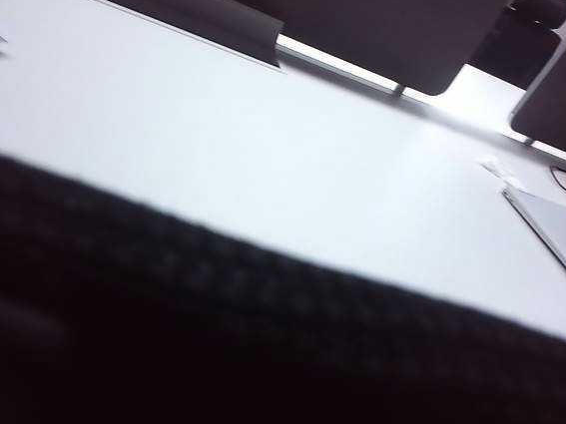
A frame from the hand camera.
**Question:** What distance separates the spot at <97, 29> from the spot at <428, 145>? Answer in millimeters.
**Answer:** 591 mm

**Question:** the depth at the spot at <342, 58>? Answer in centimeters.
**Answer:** 90.8 cm

